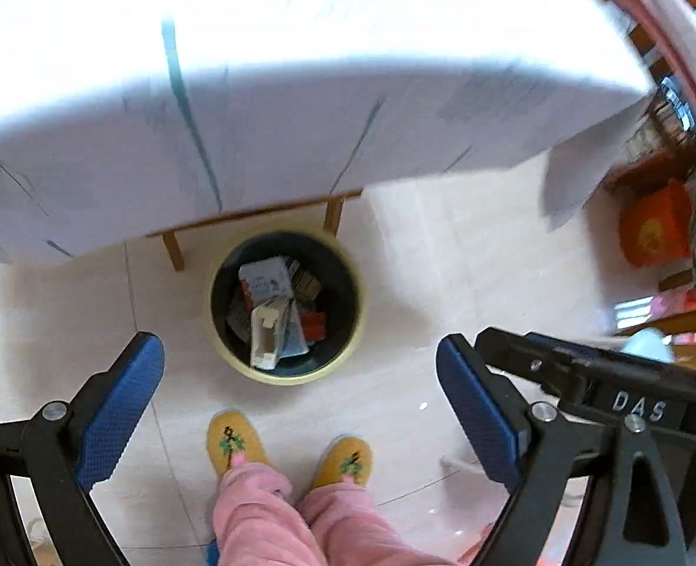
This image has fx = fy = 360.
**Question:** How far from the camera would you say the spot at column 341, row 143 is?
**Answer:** 17 centimetres

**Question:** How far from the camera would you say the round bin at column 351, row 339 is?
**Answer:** 55 centimetres

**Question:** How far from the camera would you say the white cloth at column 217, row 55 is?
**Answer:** 10 centimetres

